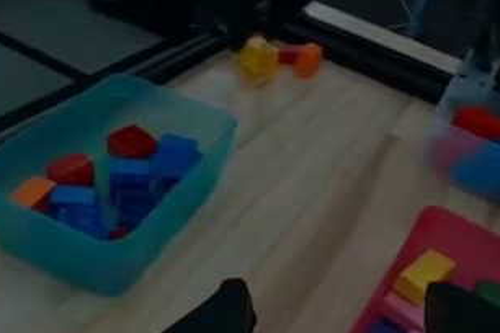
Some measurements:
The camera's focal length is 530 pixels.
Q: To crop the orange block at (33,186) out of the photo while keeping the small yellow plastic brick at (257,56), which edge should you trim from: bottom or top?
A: bottom
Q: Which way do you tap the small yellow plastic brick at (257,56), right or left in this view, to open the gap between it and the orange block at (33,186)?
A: right
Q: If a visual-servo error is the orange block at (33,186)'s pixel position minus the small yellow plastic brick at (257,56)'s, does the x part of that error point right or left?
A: left
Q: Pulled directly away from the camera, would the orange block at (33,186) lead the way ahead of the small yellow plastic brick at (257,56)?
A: no
